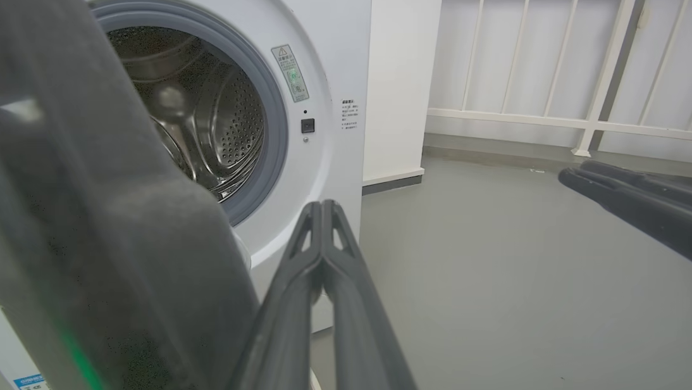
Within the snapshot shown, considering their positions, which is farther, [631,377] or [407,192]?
[407,192]

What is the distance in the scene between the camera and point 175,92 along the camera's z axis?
0.700 meters

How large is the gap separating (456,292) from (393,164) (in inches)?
25.27

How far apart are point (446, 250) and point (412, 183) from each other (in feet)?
1.576

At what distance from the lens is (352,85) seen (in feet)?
1.509

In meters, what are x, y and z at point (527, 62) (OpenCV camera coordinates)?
(0.868, -0.632, 1.497)

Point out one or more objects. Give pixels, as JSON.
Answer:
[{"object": "door", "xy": [83, 237]}]

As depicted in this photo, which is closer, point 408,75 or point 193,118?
point 193,118

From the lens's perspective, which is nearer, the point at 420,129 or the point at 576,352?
the point at 576,352

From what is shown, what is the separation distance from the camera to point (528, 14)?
1391 mm

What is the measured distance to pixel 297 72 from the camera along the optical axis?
1.431ft

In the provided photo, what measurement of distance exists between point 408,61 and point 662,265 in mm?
1022

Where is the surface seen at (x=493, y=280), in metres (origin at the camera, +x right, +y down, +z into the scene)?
(0.401, 0.234, 0.867)

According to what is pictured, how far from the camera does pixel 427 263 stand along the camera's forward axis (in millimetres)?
930

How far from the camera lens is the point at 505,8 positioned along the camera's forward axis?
1422mm

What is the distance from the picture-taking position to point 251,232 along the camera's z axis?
510 millimetres

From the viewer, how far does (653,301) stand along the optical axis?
2.610 ft

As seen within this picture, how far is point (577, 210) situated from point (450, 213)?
49.2 centimetres
